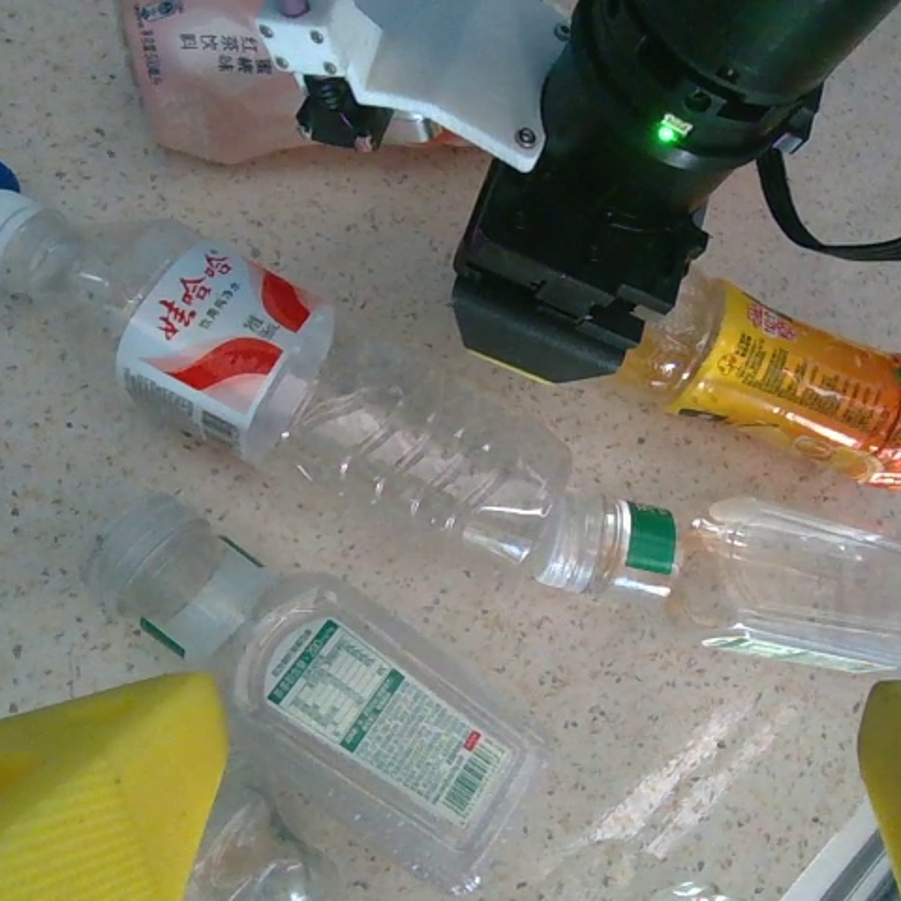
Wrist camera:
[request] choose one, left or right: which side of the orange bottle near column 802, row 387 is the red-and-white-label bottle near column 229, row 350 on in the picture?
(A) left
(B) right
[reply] A
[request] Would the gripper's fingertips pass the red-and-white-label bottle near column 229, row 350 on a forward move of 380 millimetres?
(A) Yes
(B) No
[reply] A
